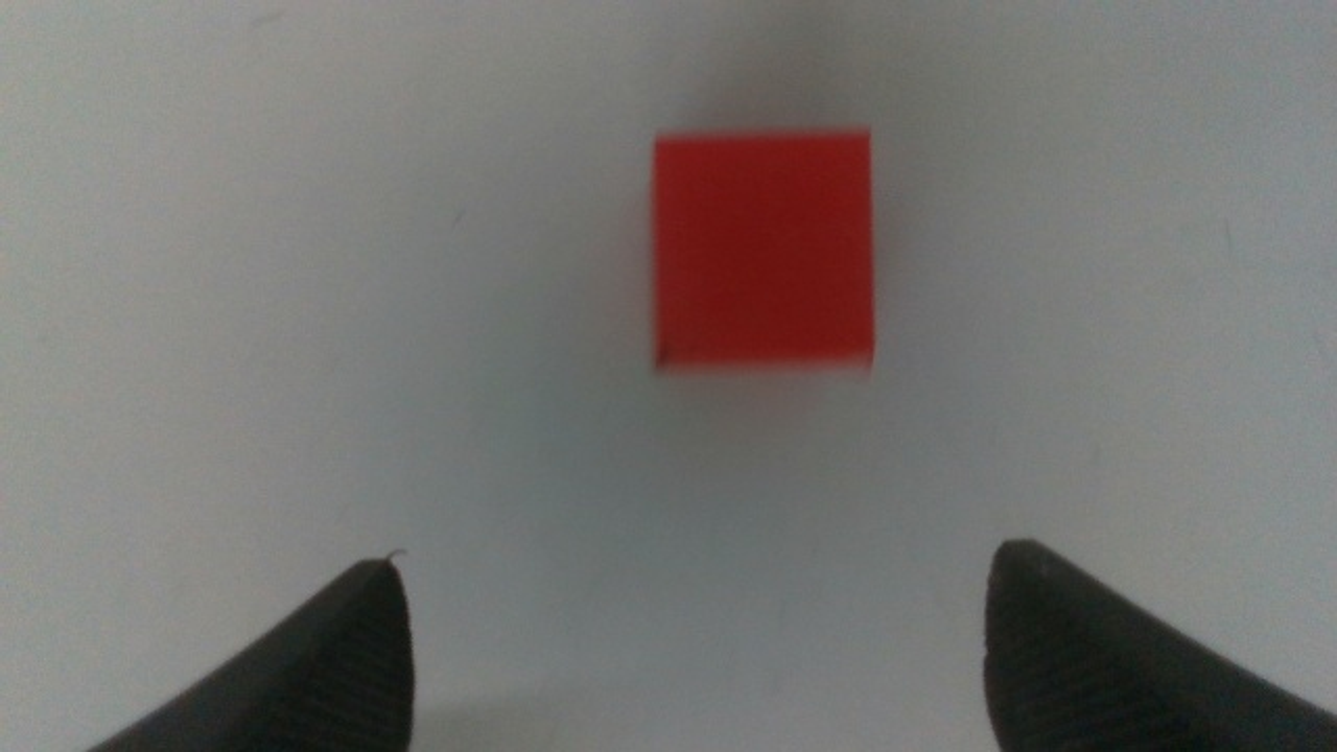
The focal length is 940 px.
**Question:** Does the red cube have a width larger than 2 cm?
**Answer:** Yes.

